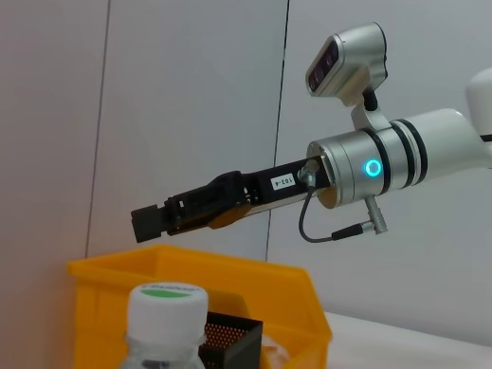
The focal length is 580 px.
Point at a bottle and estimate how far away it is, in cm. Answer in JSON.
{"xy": [167, 311], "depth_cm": 22.0}
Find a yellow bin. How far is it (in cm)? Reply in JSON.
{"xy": [272, 293], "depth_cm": 59.3}
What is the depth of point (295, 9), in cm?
94.7
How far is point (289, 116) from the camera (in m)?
0.941
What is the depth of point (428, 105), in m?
0.869
